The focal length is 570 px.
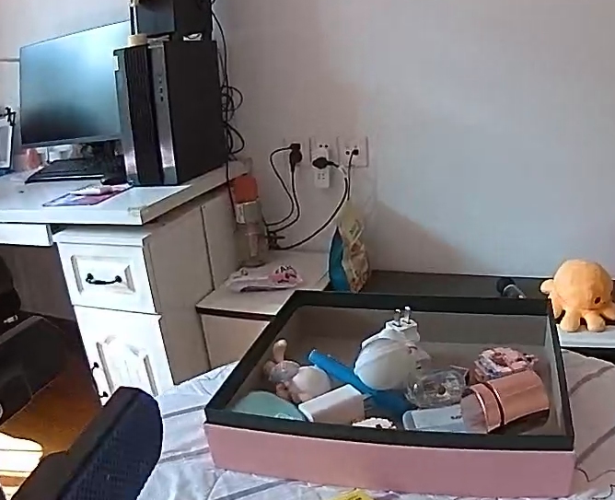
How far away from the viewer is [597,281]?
46.59 inches

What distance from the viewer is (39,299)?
2.320 metres

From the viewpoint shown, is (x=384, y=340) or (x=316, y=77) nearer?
(x=384, y=340)

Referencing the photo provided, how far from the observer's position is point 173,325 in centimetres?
137.6

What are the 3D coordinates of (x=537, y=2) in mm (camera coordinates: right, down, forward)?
(579, -647, 1285)

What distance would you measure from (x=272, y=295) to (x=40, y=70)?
1121mm

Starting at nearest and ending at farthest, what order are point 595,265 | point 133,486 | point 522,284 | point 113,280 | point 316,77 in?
point 133,486 < point 595,265 < point 113,280 < point 522,284 < point 316,77

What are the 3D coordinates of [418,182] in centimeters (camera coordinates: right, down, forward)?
(30.5, -18.6, 154.3)

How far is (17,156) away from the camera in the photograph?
6.712ft

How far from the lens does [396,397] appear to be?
472mm

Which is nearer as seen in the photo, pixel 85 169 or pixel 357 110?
pixel 357 110

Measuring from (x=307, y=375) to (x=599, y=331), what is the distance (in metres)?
0.947

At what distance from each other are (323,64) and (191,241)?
1.989 feet

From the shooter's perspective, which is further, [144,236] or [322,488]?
[144,236]

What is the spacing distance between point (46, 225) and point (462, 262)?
3.739 feet

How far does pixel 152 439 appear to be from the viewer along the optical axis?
110 mm

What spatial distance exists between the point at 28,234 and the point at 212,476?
1186 millimetres

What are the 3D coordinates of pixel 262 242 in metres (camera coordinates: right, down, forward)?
(-0.133, -0.021, 1.680)

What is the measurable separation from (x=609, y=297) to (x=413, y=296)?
84.9 centimetres

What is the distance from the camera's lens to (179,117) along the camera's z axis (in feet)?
4.621

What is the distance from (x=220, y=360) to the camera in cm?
150.2

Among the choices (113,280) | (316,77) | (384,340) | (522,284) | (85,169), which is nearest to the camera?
(384,340)

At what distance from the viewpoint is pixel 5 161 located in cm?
203.7
